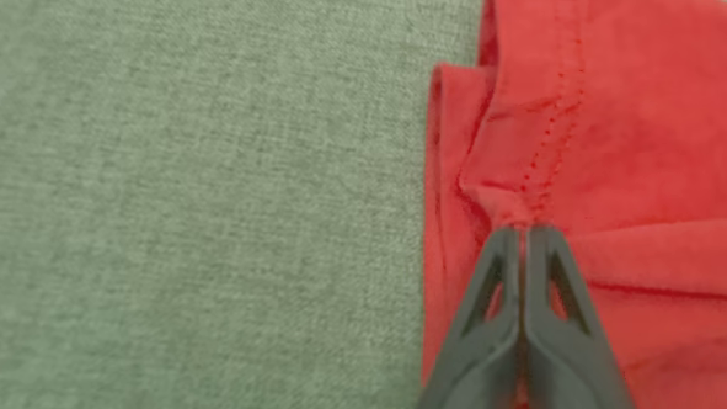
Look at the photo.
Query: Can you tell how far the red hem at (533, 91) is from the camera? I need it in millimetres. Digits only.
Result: 116
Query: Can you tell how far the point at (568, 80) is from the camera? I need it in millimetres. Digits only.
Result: 116
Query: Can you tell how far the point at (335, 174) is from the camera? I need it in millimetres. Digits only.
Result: 125
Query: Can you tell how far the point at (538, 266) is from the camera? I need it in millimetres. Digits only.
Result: 90
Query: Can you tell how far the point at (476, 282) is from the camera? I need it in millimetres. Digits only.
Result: 91
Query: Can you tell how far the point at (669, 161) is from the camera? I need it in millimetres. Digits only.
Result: 119
